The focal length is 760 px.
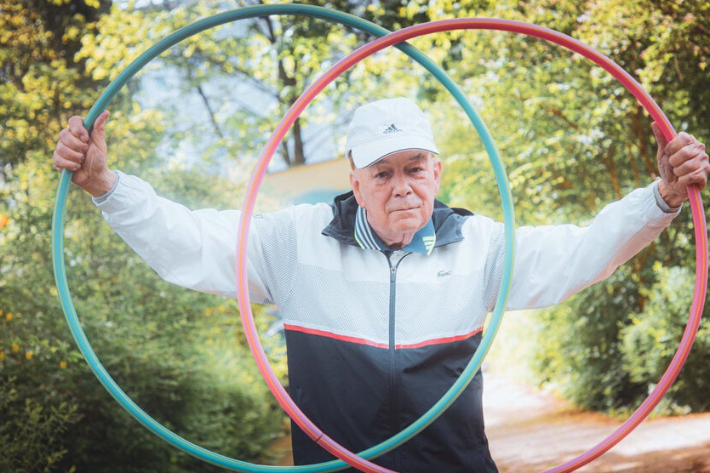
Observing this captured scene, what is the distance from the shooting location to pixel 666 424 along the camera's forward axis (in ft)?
25.6

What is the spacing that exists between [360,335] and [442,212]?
26.0 inches

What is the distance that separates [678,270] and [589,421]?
7.06 ft

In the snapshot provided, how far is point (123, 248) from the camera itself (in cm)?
775

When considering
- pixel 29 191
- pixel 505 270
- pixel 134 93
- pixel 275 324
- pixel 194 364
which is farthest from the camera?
pixel 275 324

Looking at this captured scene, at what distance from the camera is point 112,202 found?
9.62 feet

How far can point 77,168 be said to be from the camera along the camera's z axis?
2987 mm

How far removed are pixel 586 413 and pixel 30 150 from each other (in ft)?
24.2

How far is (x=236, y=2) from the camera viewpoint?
13265 mm

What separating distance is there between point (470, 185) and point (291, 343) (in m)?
9.91

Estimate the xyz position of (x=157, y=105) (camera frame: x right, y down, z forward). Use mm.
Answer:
(-3013, -1998, 11738)

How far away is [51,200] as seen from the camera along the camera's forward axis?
7.63 metres

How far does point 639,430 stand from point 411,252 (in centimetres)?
604

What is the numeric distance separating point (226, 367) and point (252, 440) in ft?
3.00

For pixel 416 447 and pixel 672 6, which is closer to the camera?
pixel 416 447

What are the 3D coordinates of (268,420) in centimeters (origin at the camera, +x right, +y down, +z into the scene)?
(-107, 227, 938)

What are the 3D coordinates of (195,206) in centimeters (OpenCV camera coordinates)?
(-192, -36, 920)

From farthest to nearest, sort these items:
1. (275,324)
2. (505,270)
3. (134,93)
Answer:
(275,324) > (134,93) > (505,270)

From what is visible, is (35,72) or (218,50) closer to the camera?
(35,72)

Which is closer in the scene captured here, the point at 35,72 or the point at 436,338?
the point at 436,338

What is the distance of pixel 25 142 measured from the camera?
8336mm

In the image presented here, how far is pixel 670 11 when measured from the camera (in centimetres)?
732

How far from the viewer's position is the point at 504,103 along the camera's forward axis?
405 inches
